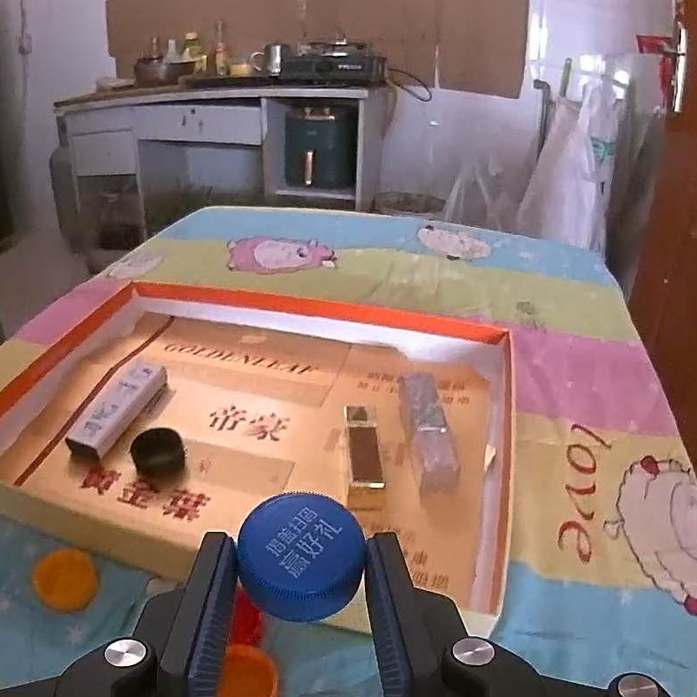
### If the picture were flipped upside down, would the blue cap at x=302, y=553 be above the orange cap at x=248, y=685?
no

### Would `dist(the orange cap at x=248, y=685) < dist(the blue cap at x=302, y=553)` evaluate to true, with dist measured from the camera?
no

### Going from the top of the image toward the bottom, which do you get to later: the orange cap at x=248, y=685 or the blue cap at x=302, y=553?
the orange cap

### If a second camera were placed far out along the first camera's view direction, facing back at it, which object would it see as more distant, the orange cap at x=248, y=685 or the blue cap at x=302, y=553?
the blue cap

